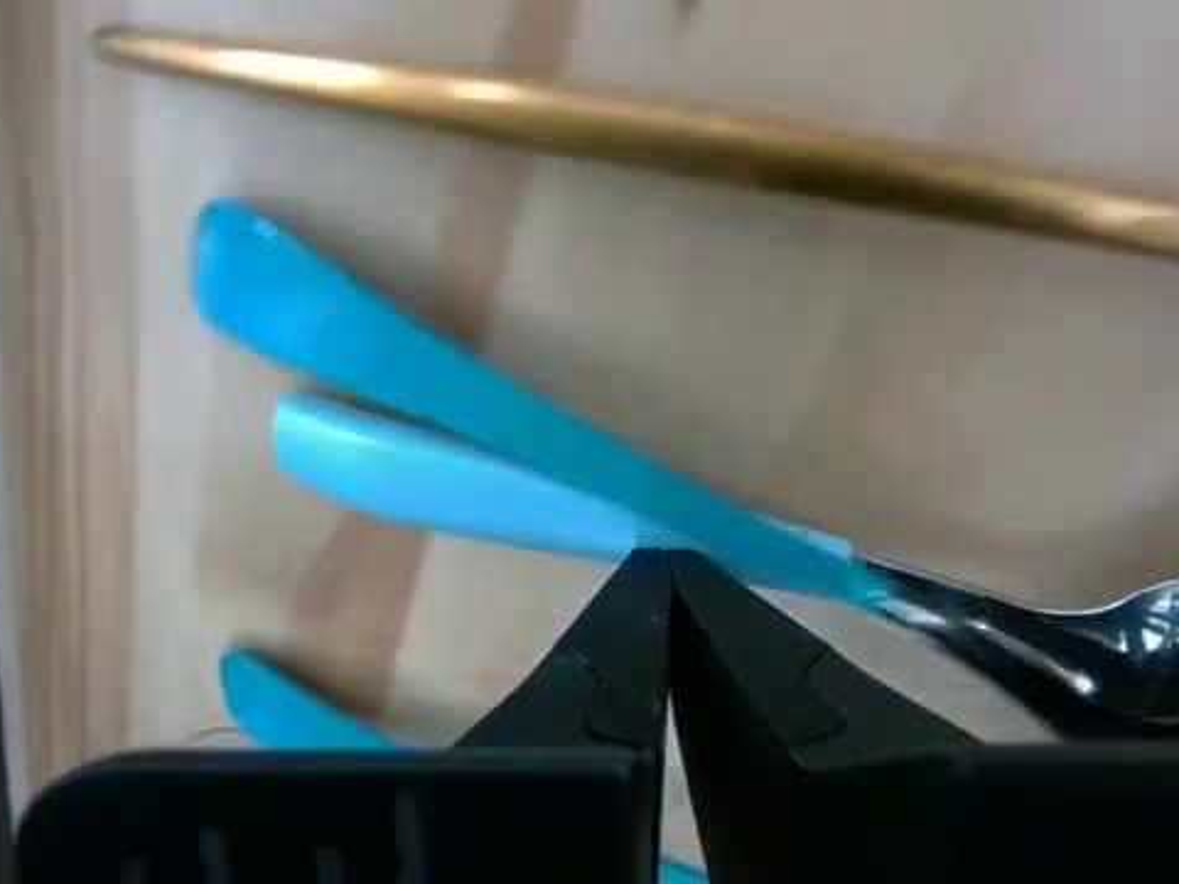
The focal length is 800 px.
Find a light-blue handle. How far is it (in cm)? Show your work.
Pixel: (288, 305)
Edge pixels: (195, 245), (778, 586)
Apparent size = sqrt((778 - 195)**2 + (586 - 245)**2) = 675 px
Actual size ~ 9.5 cm
Depth = focal length * actual size / apparent size = 800 * 9.5 / 675 = 11.3 cm
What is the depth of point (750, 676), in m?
0.070
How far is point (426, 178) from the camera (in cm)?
10.4
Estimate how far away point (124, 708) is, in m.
0.173
